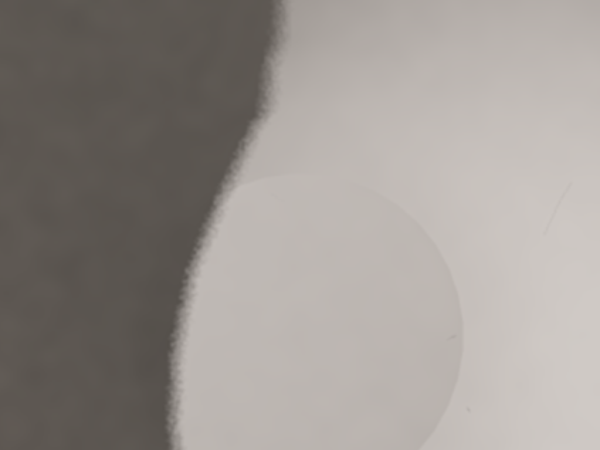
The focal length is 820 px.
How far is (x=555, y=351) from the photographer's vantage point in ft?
0.516

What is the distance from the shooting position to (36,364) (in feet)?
0.512

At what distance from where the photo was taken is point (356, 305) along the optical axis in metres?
0.163

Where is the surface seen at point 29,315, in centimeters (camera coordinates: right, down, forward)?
(-4.8, 1.6, 15.6)

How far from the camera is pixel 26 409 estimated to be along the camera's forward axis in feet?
0.505

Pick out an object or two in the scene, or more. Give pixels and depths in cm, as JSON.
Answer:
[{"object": "bowl", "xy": [312, 215], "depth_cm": 16.3}]

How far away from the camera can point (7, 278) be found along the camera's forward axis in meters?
0.153

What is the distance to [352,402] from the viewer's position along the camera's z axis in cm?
16.2

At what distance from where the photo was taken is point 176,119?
159mm

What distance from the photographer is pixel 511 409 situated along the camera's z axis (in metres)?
0.160
